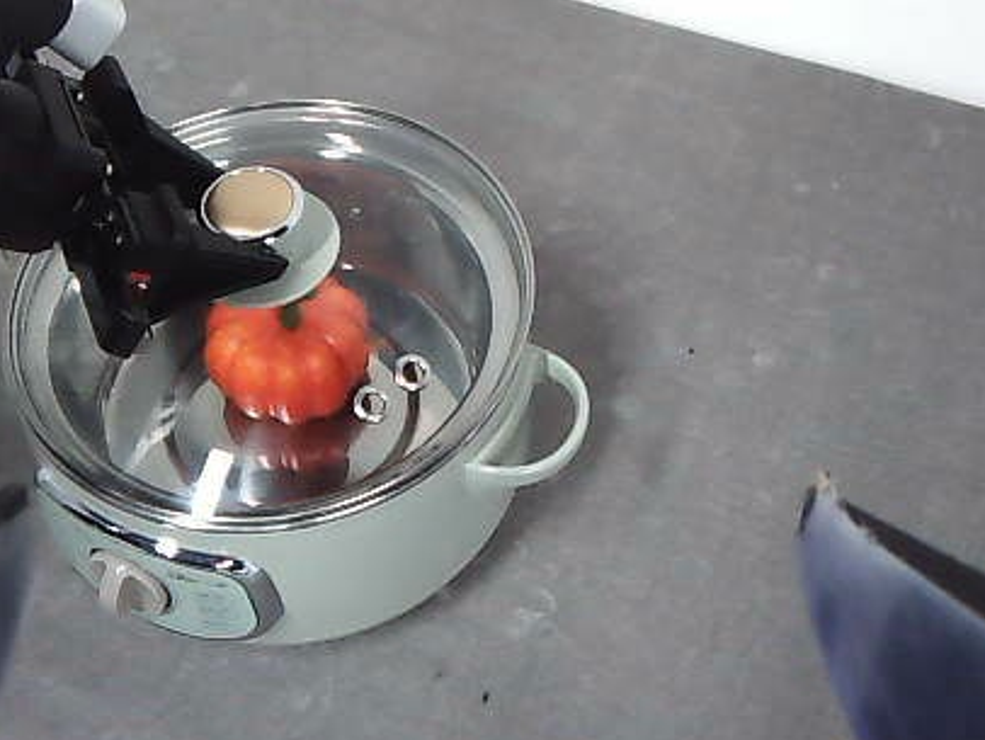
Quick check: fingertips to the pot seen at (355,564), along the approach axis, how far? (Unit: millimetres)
277
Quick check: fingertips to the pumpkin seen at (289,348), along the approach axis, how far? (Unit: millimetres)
359
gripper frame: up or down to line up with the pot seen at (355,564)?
down
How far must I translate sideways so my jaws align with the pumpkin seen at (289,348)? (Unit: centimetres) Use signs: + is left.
6.2
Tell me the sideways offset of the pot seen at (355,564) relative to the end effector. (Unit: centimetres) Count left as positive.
2.7
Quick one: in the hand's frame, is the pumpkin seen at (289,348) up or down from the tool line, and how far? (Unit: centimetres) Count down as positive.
13.4
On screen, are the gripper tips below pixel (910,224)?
yes
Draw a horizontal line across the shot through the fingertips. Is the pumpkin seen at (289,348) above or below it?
above
